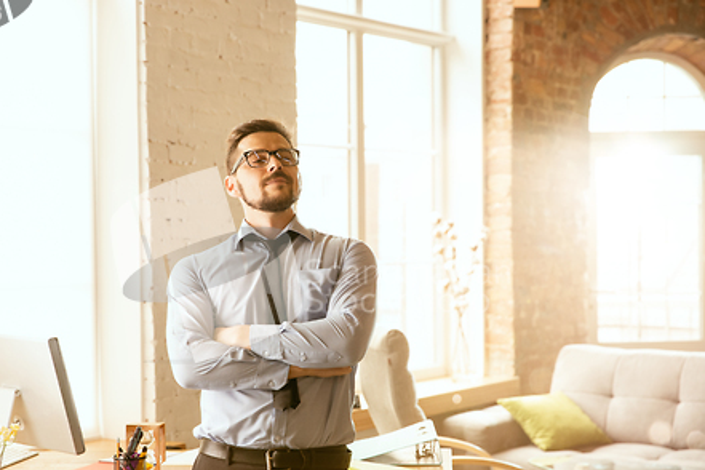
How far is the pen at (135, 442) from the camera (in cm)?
219.7
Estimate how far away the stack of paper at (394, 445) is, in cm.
232.0
